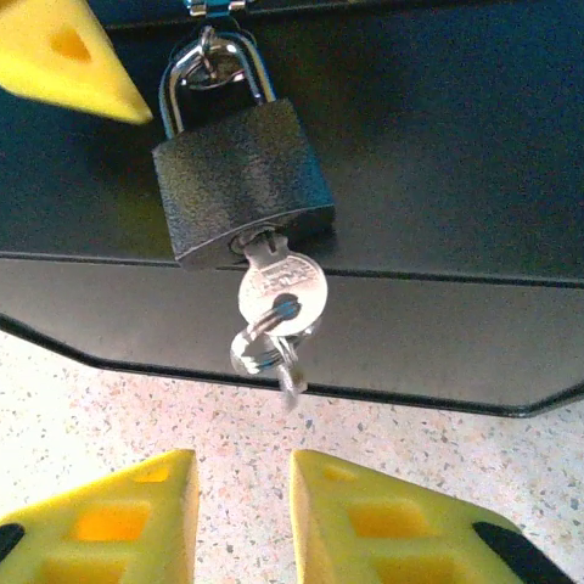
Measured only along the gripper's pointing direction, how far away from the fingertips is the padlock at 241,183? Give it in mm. 22 mm more.
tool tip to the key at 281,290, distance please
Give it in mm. 37 mm.
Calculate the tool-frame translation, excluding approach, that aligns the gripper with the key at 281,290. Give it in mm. It's 7 mm right and 34 mm up.
